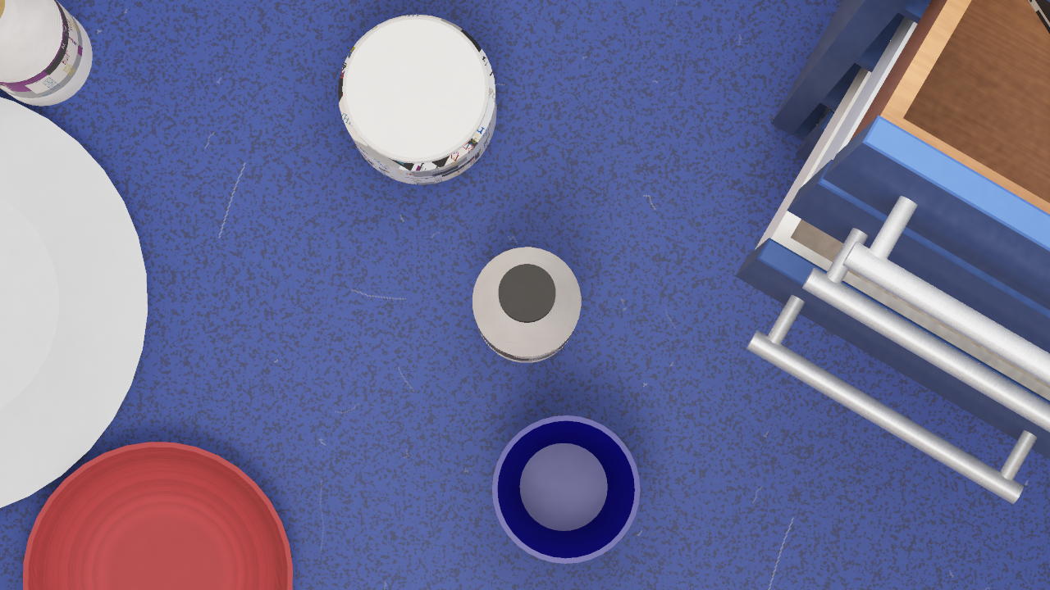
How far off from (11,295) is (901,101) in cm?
77.8

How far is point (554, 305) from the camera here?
157.5 cm

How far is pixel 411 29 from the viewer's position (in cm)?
166.1

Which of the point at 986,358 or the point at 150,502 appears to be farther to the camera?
the point at 150,502

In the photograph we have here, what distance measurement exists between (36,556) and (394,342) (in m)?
0.245

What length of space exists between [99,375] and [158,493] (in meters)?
0.078

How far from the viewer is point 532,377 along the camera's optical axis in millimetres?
1766

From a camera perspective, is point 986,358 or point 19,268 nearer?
point 986,358

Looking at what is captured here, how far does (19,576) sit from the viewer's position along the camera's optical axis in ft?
5.772

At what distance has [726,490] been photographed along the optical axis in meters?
1.762

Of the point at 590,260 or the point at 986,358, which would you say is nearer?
the point at 986,358

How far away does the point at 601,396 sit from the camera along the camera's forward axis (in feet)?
5.791

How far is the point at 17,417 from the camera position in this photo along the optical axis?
5.764 ft

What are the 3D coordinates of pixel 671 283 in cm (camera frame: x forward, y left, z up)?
(176.9, -8.7, 0.7)

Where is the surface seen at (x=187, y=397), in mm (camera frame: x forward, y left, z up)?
(1765, 201, -61)

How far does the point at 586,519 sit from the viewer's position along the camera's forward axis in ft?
5.766

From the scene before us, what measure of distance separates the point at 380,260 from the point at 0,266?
0.226 m

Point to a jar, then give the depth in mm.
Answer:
(418,99), 1659 mm
